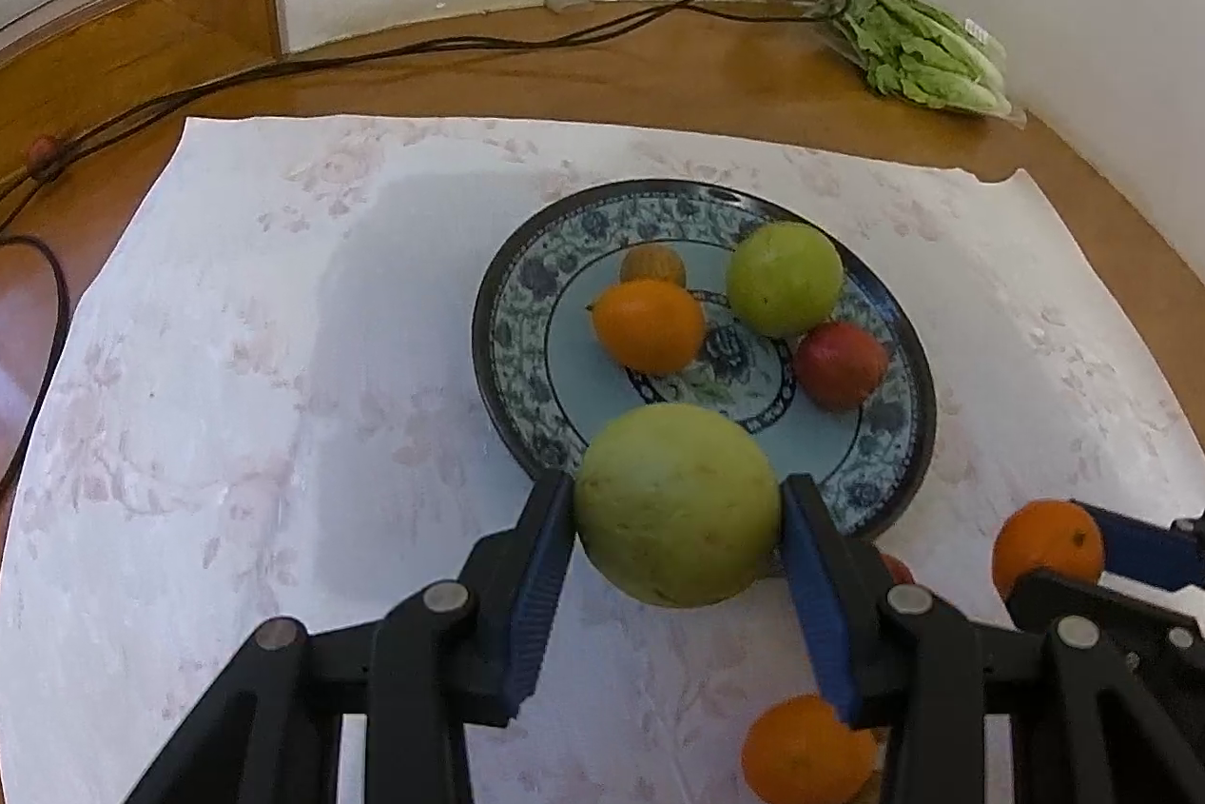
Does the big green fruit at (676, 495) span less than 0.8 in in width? Nope.
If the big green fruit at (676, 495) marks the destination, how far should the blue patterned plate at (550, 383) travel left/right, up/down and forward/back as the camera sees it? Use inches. Right 1.6 in, down 0.5 in, back 3.6 in.
